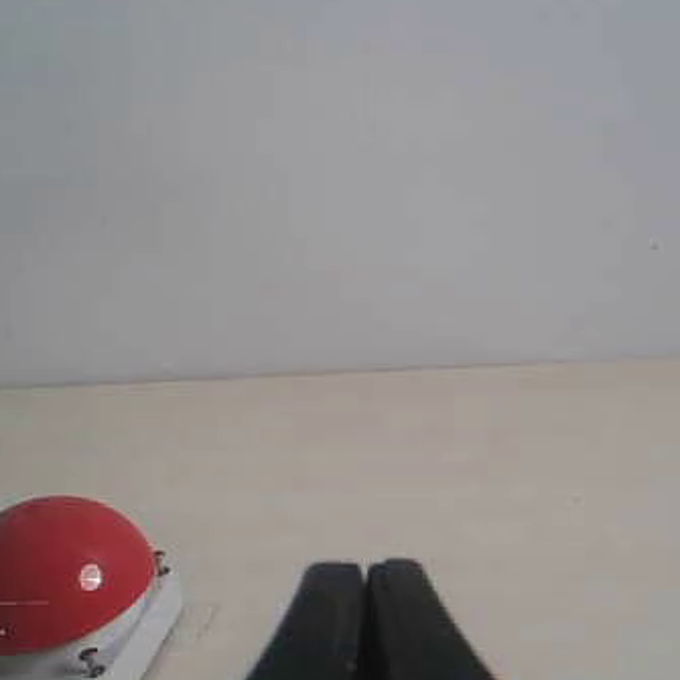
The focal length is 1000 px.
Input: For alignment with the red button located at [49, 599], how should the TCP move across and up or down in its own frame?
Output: 12.2cm to the left; 16.2cm down
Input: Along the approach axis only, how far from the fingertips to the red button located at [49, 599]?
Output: 24.9cm
